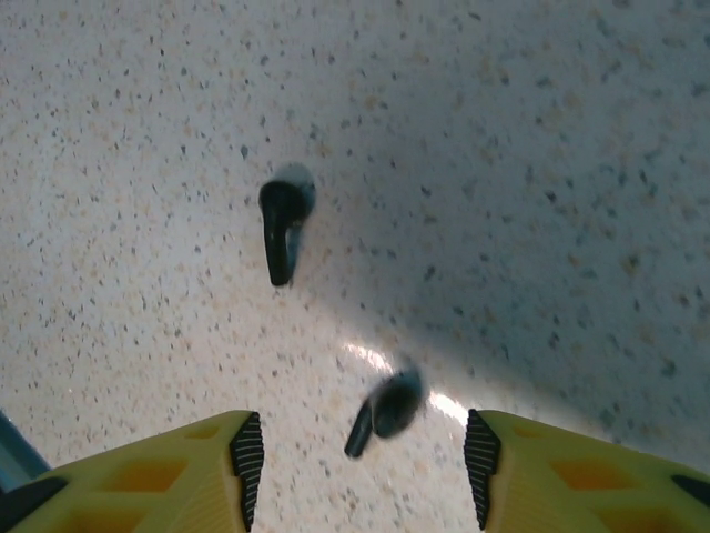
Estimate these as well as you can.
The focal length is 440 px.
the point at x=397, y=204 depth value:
0.121 m
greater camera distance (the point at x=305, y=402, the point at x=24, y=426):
the point at x=24, y=426
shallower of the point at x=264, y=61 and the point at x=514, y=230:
the point at x=514, y=230
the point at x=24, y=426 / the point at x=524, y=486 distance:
0.263 m
